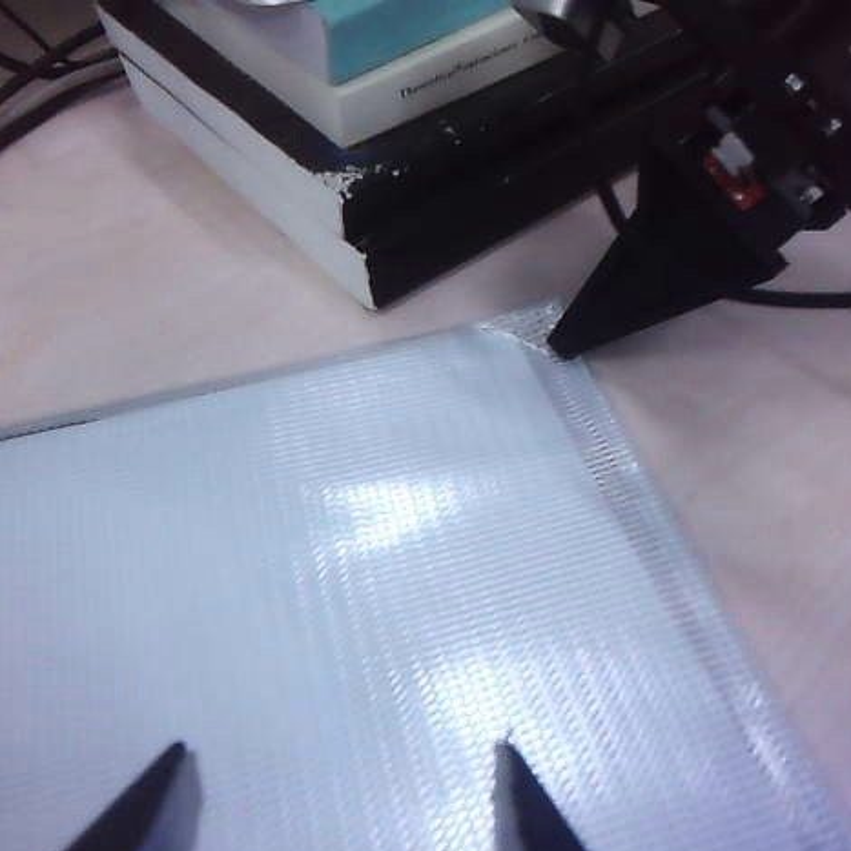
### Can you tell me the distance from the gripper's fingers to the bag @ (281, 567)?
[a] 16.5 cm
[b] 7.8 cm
[a] 16.5 cm

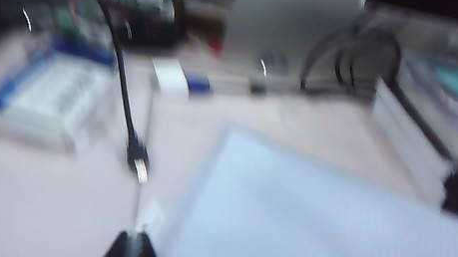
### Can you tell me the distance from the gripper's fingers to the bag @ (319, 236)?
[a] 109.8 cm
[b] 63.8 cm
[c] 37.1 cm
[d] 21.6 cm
[c] 37.1 cm

